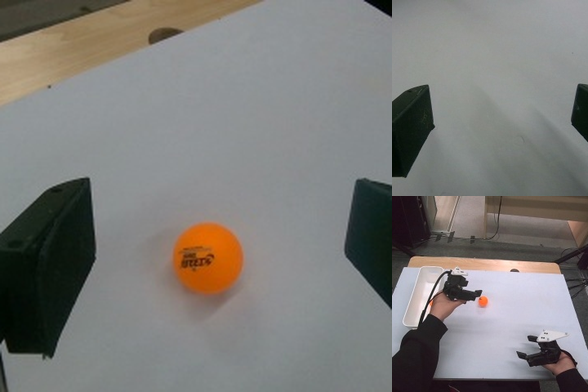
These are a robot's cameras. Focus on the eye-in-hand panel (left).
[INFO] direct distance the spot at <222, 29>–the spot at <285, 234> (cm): 23.8
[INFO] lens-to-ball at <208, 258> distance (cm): 18.6
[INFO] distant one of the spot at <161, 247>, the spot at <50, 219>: spot at <161, 247>
